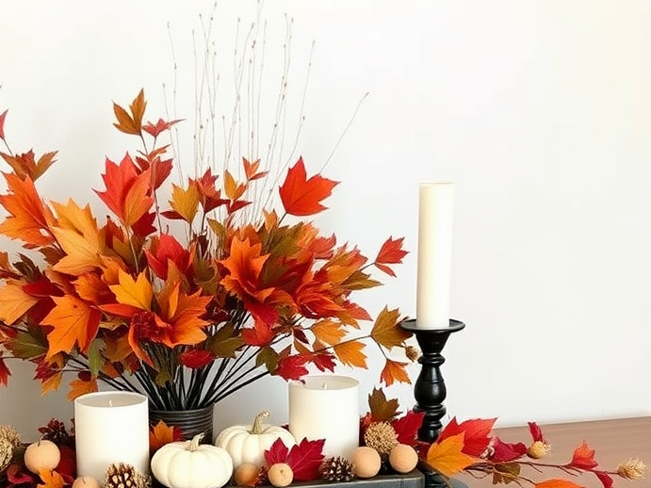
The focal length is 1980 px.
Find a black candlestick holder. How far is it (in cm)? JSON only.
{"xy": [434, 412], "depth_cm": 225.8}
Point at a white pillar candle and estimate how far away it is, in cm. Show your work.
Position in the image: (434, 254)
Edge pixels: (431, 329), (438, 183)
Size in pixels = sqrt((438 - 431)^2 + (329 - 183)^2) = 146 px
Real size: about 16.3 cm
Distance = focal length * real size / size in pixels = 1980 * 16.3 / 146 = 221.1 cm
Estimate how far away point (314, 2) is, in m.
2.43
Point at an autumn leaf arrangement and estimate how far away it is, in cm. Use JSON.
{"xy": [131, 277], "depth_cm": 203.7}
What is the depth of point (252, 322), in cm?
210.2
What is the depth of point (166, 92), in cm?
240.8
